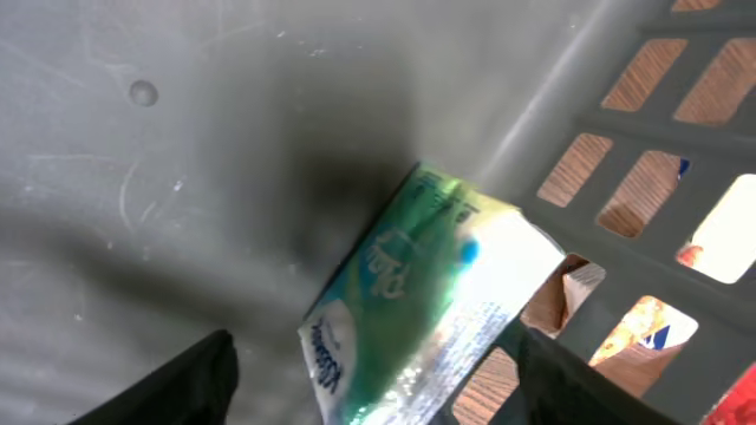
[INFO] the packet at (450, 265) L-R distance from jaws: 0.7 inches to the right.
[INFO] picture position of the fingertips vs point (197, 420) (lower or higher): Higher.
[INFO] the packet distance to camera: 3.6 inches.
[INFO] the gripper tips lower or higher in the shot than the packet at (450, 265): Lower.
